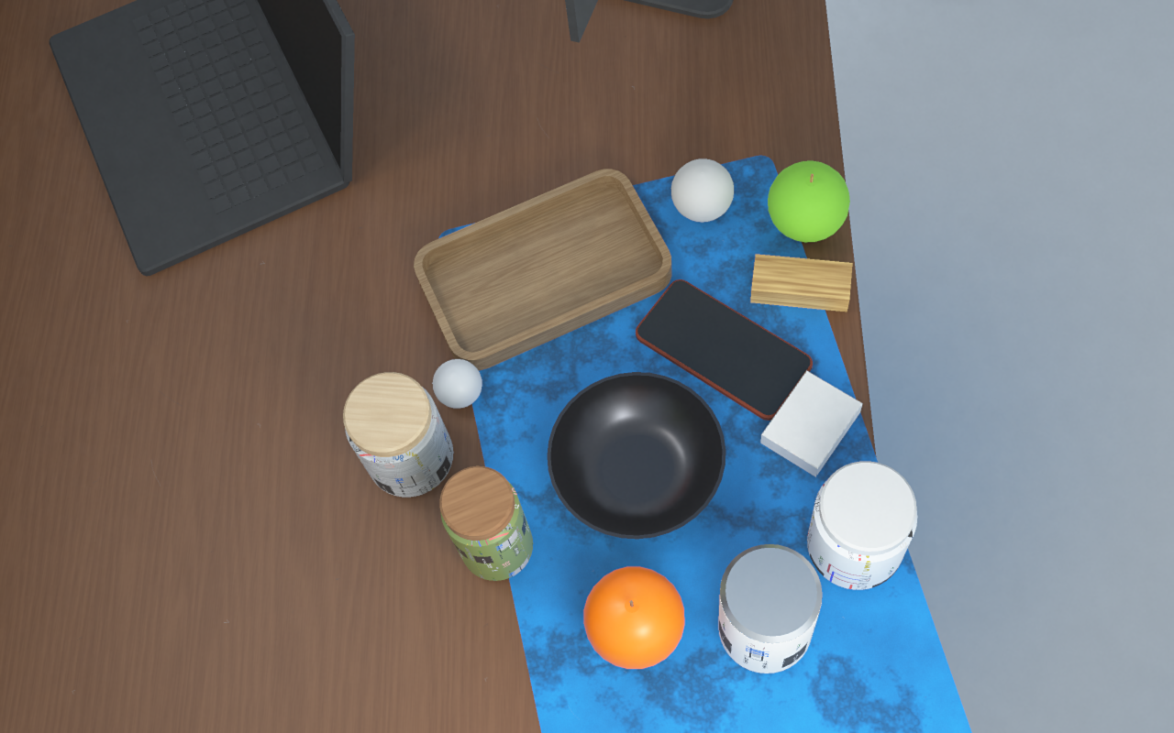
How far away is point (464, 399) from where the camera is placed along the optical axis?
1.155 m

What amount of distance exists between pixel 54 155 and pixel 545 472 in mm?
602

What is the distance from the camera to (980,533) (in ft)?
6.084

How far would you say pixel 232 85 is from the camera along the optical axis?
1.337m

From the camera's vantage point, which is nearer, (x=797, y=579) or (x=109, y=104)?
(x=797, y=579)

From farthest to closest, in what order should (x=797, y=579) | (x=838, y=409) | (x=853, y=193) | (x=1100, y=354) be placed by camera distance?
(x=853, y=193)
(x=1100, y=354)
(x=838, y=409)
(x=797, y=579)

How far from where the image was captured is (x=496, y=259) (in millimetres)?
1240

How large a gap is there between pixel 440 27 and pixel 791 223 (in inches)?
16.96

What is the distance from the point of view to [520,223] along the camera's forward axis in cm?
125.4

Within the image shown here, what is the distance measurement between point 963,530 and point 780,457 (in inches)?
32.01

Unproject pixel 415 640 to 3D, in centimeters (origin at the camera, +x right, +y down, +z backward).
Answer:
(-13.9, 22.3, -110.1)

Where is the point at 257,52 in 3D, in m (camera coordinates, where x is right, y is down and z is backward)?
(-0.330, -0.314, -1.352)

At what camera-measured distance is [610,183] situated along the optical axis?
1258mm

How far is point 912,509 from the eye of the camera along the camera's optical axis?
100.8 cm

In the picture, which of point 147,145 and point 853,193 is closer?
point 147,145

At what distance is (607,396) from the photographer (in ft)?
3.771

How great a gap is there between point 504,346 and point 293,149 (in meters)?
0.308
